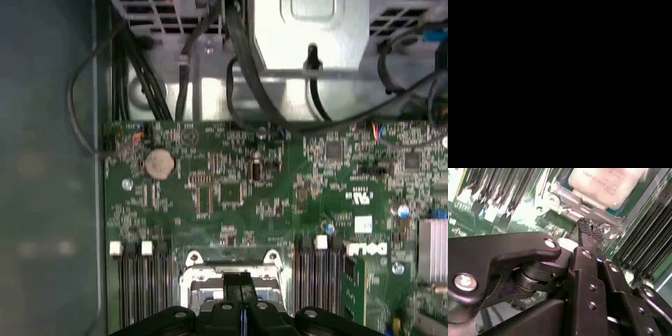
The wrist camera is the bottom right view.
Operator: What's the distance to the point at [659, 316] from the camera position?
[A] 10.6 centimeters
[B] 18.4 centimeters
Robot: A
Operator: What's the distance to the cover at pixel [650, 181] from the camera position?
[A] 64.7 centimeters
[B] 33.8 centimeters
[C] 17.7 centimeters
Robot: C
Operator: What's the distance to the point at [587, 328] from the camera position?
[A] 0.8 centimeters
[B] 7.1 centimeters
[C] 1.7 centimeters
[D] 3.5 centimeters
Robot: B
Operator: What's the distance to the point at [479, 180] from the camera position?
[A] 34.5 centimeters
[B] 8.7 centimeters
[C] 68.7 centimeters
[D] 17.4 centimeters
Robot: D
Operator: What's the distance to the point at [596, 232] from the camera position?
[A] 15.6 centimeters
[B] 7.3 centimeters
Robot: A
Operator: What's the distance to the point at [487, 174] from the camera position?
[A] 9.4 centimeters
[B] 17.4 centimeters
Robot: B
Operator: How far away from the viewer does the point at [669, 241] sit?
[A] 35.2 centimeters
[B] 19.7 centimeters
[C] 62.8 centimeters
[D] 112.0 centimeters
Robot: B
